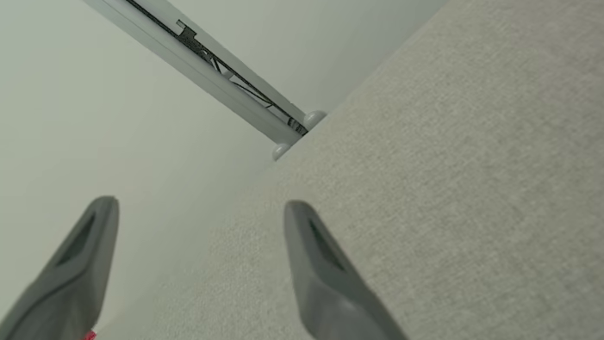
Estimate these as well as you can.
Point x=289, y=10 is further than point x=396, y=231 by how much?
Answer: Approx. 395 mm.
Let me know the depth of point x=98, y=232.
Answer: Approx. 84 mm.
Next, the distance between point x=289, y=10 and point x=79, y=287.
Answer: Approx. 624 mm.
